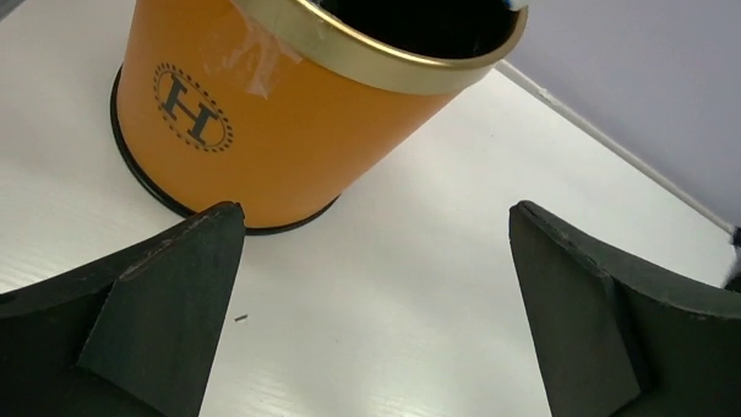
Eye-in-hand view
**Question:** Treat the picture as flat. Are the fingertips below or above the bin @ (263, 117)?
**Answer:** below

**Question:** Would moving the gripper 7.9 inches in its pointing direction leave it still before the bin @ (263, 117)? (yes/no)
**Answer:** no

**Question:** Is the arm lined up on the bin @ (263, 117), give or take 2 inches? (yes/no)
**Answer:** no

